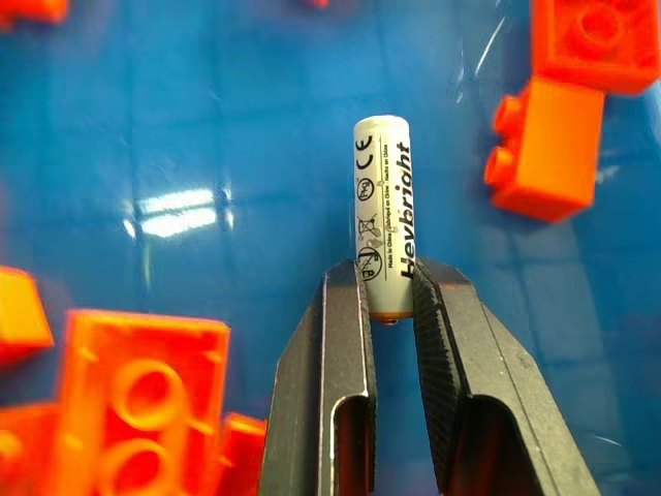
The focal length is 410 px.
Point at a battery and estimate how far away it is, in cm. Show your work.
Location: (384, 211)
Edges: (381, 116), (388, 320)
Apparent span = sqrt((388 - 381)^2 + (320 - 116)^2) = 204 px
True span ≈ 4.9 cm
Depth = focal length * true span / apparent span = 410 * 4.9 / 204 = 9.8 cm
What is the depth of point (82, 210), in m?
0.121
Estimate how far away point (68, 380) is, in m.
0.084
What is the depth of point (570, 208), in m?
0.111
